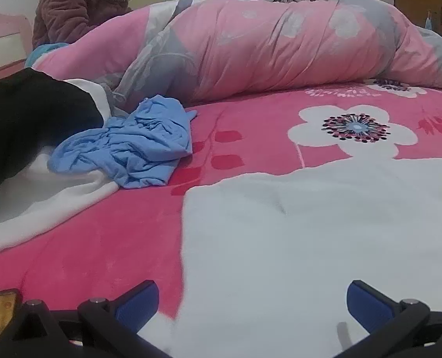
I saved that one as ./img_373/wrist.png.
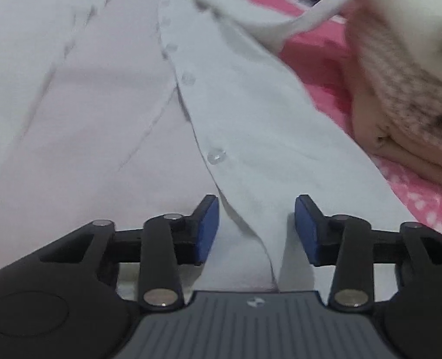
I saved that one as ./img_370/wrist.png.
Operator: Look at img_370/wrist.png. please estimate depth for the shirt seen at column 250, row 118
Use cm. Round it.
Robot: Depth: 21 cm.
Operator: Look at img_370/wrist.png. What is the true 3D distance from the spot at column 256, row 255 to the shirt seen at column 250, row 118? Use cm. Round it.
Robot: Just about 10 cm.
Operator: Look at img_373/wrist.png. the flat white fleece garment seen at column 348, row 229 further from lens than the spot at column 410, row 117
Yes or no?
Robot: No.
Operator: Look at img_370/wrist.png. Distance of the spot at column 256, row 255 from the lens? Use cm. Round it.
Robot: Roughly 14 cm.
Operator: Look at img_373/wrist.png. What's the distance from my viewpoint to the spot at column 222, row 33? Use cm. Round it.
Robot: I'd estimate 59 cm.
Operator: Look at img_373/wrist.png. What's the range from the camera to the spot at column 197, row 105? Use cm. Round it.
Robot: Looks like 65 cm.
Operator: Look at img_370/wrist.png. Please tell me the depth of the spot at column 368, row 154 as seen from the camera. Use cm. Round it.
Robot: The spot at column 368, row 154 sits about 28 cm away.
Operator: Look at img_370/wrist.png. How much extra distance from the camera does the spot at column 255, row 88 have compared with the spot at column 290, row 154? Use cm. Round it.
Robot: It's 7 cm farther away.
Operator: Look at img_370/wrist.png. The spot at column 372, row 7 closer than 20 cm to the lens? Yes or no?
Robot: No.
